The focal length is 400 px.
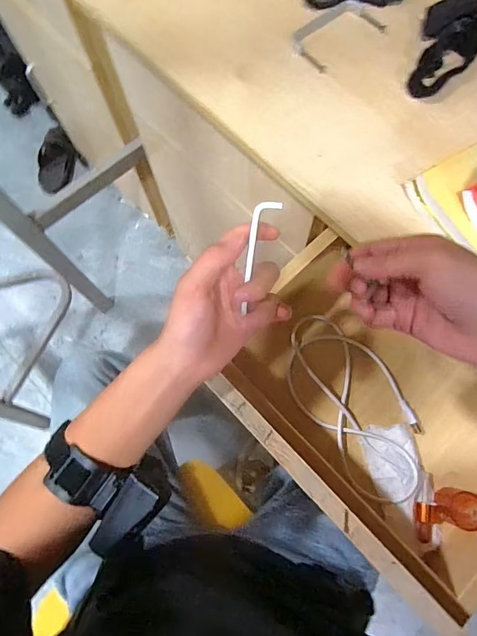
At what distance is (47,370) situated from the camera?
1096 millimetres

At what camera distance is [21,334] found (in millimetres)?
1099

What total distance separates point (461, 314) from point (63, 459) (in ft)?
0.989

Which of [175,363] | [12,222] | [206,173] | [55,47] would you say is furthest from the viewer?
[55,47]

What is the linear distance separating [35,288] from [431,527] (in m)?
1.136

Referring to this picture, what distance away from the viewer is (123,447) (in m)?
0.319

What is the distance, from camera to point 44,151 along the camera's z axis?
1260 mm

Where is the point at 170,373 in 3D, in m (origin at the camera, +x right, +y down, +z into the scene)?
(-0.054, 0.045, 0.316)

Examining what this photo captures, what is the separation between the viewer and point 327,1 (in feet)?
1.509

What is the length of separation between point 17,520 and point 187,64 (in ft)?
1.549

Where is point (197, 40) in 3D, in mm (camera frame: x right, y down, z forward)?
(-46, -319, 460)

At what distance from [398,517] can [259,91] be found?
1.589 feet

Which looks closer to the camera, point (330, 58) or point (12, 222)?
point (330, 58)

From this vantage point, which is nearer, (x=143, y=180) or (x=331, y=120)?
(x=331, y=120)

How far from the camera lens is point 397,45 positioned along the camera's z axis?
0.435m

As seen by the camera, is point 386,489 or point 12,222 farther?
point 12,222

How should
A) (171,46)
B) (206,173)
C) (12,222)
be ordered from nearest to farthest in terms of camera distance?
1. (171,46)
2. (206,173)
3. (12,222)

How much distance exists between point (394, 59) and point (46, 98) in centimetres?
93.5

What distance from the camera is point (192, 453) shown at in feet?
3.321

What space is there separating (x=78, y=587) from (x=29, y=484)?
0.254m

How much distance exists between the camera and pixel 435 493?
43.1 centimetres

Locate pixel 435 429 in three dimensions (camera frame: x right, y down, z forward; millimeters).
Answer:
(231, 132, 453)

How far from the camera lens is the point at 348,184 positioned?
15.46 inches
